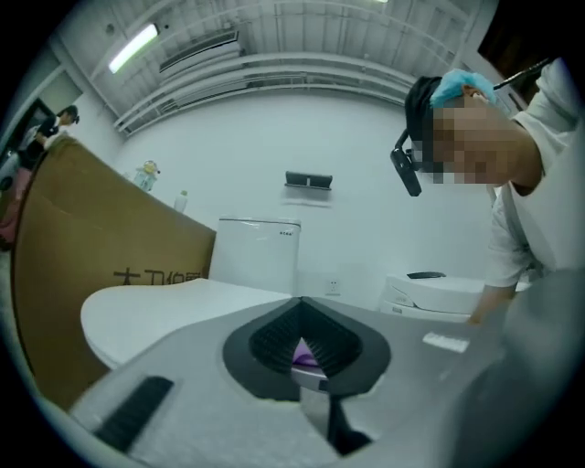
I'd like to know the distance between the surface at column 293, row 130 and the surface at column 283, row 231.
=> 1032 millimetres.
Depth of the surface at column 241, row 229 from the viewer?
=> 545 millimetres.
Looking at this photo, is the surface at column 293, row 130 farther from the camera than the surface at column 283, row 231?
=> Yes.
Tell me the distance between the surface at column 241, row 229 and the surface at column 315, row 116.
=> 1333 millimetres.
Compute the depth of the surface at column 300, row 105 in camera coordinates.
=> 1215 millimetres.
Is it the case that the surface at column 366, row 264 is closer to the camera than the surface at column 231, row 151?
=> Yes.
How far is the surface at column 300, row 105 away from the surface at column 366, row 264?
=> 1680 millimetres.
